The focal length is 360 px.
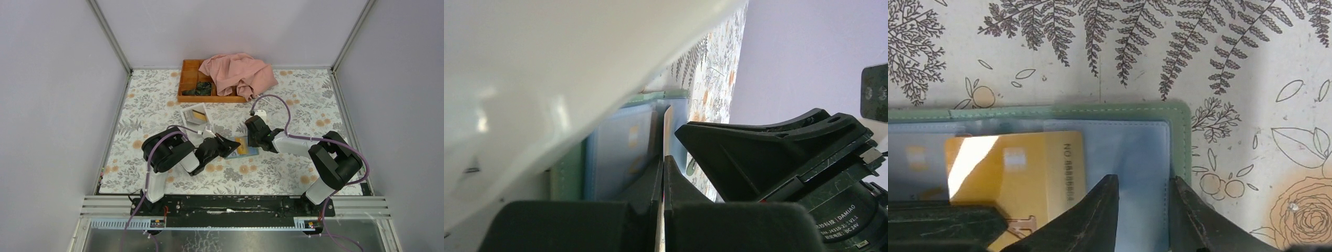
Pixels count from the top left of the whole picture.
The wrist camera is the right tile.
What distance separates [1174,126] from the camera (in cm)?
14.9

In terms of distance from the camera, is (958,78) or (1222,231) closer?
(1222,231)

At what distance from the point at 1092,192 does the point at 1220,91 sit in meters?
0.067

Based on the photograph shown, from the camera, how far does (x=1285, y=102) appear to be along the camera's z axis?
0.458ft

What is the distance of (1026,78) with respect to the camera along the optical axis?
158 mm

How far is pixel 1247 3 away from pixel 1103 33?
2.27 inches

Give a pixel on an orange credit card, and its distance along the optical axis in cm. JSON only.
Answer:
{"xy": [1016, 174], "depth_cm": 15.3}

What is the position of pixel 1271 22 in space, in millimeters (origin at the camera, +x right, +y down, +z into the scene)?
(63, -40, 136)

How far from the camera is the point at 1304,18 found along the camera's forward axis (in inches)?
5.26

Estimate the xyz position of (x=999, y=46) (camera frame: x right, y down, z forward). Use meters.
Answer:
(-0.046, -0.033, 0.158)

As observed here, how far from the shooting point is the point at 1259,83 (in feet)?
0.461

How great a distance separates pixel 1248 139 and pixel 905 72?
152 millimetres

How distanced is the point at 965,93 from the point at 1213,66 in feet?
0.350

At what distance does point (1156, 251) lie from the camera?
156mm

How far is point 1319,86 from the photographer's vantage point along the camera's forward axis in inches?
5.36

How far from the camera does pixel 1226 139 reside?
0.146 m

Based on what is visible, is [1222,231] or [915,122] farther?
[915,122]

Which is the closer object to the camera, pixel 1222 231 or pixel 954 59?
pixel 1222 231
